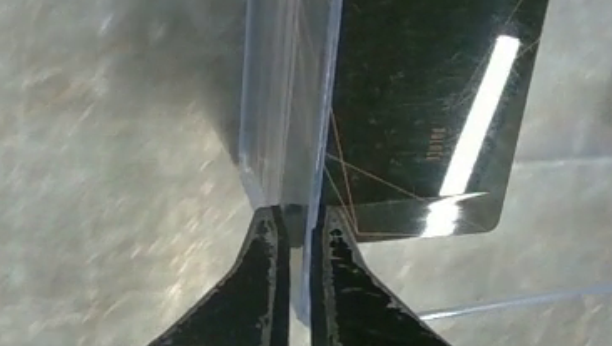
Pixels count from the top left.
Compute the norm of the vector from point x=196, y=214 to the black VIP card seen at x=438, y=34. A rough figure will do.
=> About 8 centimetres
Tell me how far it is between point x=597, y=336 and point x=213, y=97. A rough figure will do.
=> About 17 centimetres
Which has the larger distance to the camera, point x=362, y=181 or point x=196, y=214?
=> Point x=196, y=214
